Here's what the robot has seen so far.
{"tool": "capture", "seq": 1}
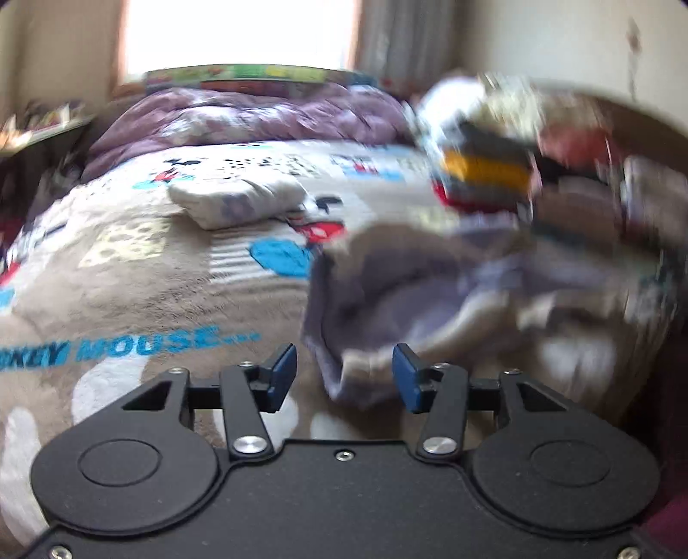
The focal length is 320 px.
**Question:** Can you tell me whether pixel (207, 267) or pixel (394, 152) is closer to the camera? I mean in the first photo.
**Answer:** pixel (207, 267)

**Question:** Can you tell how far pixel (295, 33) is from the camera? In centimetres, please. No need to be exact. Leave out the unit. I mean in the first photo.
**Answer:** 153

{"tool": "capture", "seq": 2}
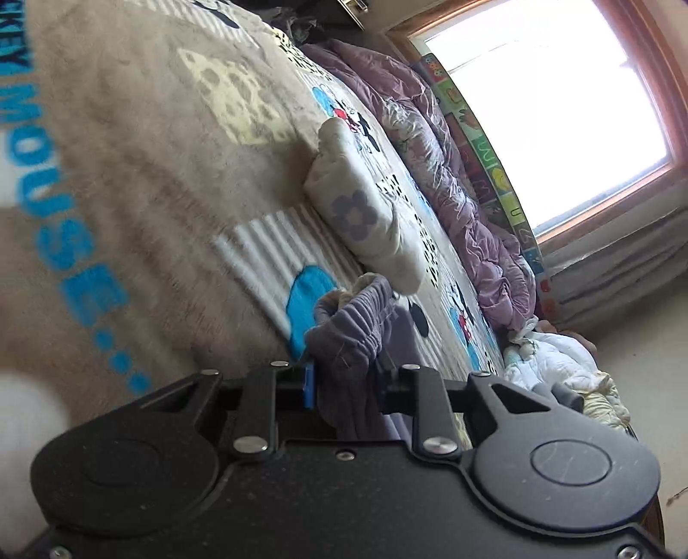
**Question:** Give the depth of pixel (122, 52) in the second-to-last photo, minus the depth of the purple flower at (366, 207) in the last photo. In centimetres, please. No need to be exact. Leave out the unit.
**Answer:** 77

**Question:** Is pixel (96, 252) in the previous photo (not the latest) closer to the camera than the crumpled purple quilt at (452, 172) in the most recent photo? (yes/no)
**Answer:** yes

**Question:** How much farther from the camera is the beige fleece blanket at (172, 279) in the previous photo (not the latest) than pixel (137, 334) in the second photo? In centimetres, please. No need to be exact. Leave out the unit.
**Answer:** 22

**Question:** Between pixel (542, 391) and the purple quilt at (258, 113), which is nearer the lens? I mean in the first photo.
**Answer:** pixel (542, 391)

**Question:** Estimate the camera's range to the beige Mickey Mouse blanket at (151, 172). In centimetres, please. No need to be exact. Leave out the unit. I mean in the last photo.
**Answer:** 16

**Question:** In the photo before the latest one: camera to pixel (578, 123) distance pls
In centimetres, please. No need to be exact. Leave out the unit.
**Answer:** 82

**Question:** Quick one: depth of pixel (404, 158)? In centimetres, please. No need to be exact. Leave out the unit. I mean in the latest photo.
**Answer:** 123

